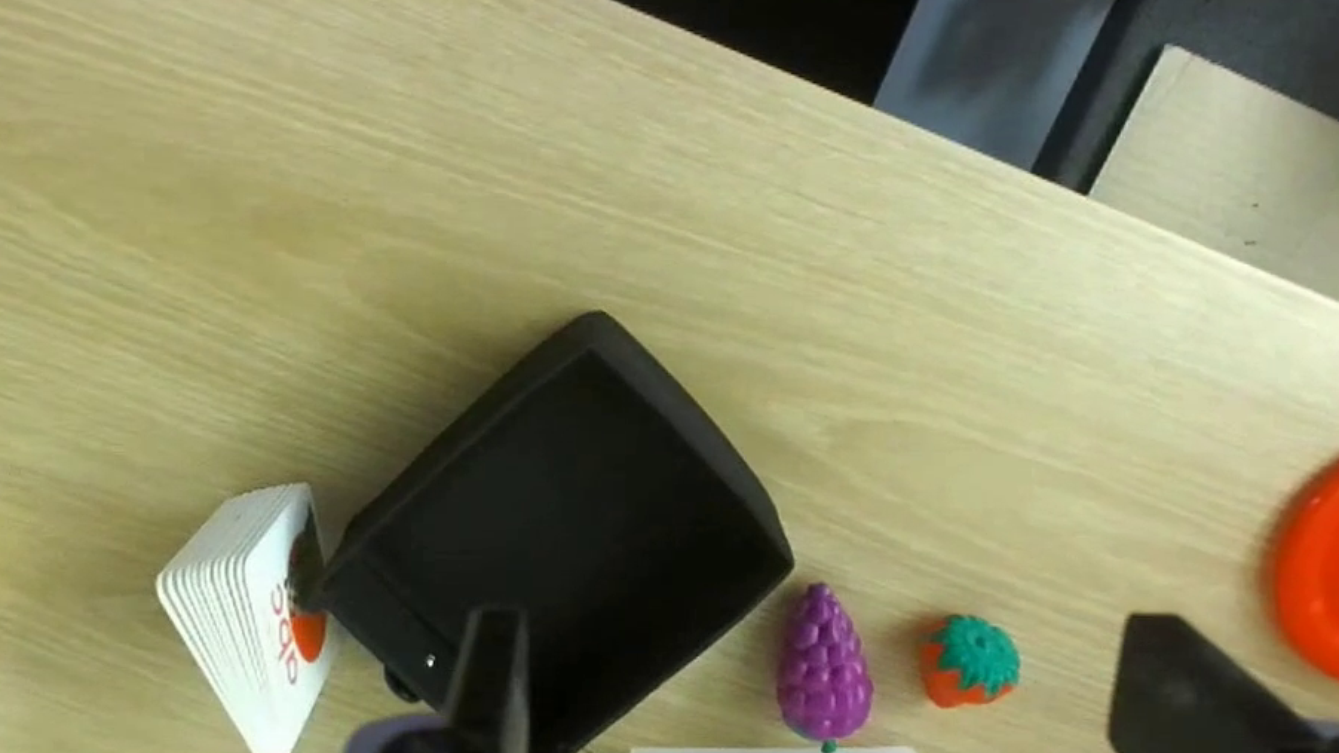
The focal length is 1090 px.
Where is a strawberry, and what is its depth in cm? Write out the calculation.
Position in the image: (971, 660)
Endpoints: (921, 661), (1019, 661)
Apparent span = 1019 - 921 = 98 px
Actual span ≈ 4.6 cm
Distance = focal length * actual span / apparent span = 1090 * 4.6 / 98 = 51.2 cm
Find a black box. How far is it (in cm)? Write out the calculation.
Position in the image: (581, 529)
Endpoints: (443, 431), (667, 681)
Apparent span = sqrt((667 - 443)^2 + (681 - 431)^2) = 336 px
Actual span ≈ 14.9 cm
Distance = focal length * actual span / apparent span = 1090 * 14.9 / 336 = 48.3 cm
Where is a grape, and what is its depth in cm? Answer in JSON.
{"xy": [823, 670], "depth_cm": 51.8}
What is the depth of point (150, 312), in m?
0.484
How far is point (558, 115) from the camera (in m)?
0.457
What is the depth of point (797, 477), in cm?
51.9
